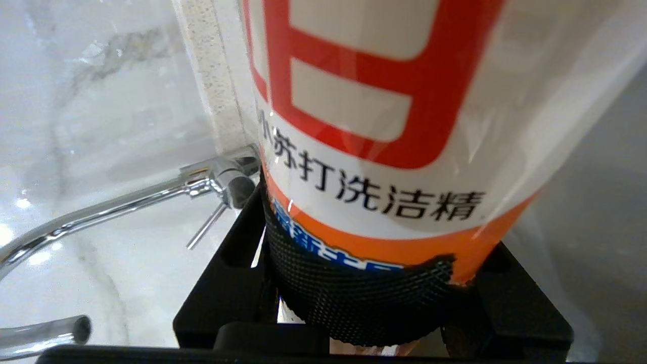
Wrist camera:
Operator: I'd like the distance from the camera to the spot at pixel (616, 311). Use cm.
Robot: 35.1 cm.
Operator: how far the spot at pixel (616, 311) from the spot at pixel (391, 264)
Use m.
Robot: 0.428 m.
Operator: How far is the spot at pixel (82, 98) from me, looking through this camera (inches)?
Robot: 15.9 in.
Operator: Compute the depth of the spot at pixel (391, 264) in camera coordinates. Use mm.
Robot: 68 mm.
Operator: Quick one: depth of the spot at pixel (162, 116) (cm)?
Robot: 45.7 cm.
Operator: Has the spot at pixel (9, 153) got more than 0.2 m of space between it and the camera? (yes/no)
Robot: Yes.
